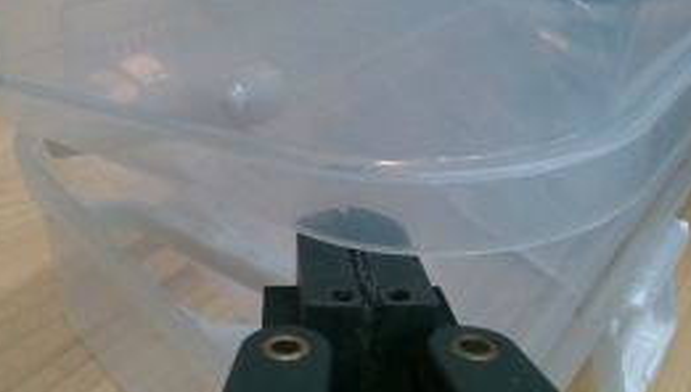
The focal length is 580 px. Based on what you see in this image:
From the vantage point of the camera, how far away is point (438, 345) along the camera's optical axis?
0.245 ft

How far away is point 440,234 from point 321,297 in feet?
0.082

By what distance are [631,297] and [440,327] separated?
0.158 m

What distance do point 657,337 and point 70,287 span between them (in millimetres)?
253

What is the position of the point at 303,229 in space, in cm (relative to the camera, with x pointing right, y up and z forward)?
(-0.8, -0.6, 10.5)

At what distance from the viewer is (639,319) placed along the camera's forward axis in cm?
26.2

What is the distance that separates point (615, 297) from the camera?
0.212 metres

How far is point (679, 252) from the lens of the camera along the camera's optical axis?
0.245 meters

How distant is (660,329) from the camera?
268mm

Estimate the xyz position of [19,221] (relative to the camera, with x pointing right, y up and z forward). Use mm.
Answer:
(-163, -12, 271)

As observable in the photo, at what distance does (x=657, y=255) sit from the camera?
9.10 inches

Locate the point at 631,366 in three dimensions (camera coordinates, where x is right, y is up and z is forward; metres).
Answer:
(0.117, -0.070, 0.245)

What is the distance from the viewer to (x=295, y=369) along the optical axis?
2.67 inches

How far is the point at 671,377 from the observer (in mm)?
316

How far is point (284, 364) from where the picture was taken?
0.069 meters
